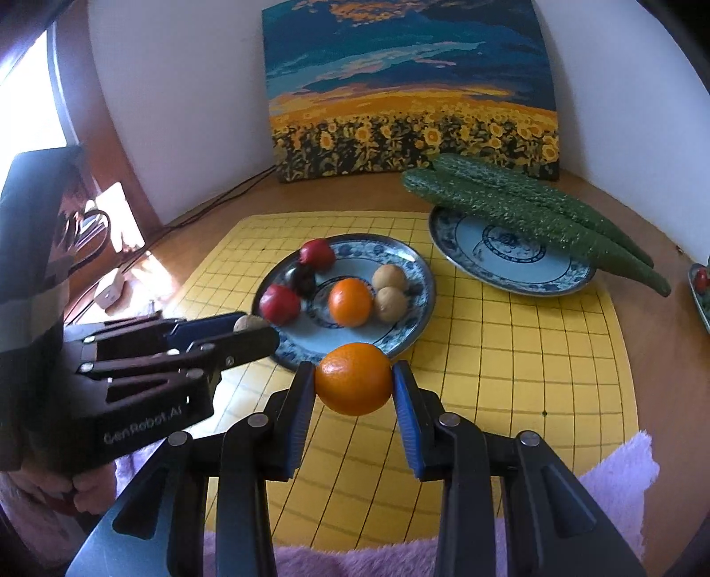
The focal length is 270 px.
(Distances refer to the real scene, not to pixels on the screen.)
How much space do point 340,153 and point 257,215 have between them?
0.560 feet

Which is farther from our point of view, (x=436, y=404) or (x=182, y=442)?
(x=436, y=404)

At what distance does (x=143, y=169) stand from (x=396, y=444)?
63.1cm

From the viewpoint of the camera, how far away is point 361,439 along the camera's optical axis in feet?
0.480

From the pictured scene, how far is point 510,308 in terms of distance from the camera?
18.8cm

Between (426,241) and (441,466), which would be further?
(426,241)

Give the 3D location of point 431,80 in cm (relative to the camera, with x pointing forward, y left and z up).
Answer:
(30.8, -11.7, 33.3)

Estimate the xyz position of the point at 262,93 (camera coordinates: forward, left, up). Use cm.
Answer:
(41.0, 18.5, 40.6)

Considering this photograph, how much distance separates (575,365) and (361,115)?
43.1cm

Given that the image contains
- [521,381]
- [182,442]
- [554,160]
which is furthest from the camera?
[554,160]

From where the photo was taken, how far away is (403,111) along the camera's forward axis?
347 millimetres

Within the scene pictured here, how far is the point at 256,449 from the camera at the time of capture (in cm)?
6.5

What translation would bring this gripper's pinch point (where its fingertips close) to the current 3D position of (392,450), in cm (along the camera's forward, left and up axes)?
(0.9, -2.0, -5.2)

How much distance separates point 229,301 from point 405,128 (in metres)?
0.352

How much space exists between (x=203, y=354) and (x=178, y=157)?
1.744 ft

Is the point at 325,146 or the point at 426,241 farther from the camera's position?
the point at 325,146

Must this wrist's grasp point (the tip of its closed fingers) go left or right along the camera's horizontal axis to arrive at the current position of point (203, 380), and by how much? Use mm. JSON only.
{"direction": "left", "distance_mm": 57}

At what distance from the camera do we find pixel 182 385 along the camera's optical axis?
78mm

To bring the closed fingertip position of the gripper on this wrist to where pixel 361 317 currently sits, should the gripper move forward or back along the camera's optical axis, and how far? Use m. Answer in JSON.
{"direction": "forward", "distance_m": 0.054}

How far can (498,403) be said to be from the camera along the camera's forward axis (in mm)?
143

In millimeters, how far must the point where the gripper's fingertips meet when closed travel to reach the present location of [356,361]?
19

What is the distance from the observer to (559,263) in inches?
7.89

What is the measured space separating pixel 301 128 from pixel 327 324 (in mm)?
370

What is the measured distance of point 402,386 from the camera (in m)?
0.098

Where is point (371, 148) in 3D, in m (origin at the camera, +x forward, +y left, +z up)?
(0.390, -0.025, 0.238)

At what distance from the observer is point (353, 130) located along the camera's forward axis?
0.381 m

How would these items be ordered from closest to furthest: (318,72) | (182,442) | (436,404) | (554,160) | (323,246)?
1. (182,442)
2. (436,404)
3. (323,246)
4. (554,160)
5. (318,72)
